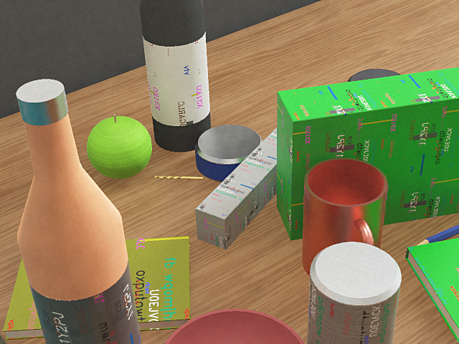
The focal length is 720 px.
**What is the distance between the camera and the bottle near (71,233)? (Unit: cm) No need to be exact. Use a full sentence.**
The bottle near (71,233) appears at a camera distance of 49 cm.

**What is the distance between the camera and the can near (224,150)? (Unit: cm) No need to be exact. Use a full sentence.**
The can near (224,150) appears at a camera distance of 87 cm.

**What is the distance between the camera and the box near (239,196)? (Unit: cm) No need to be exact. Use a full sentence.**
The box near (239,196) appears at a camera distance of 78 cm.

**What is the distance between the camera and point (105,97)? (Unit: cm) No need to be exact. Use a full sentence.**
Point (105,97) appears at a camera distance of 106 cm.

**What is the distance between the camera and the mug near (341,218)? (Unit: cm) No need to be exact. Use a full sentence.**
The mug near (341,218) appears at a camera distance of 67 cm.

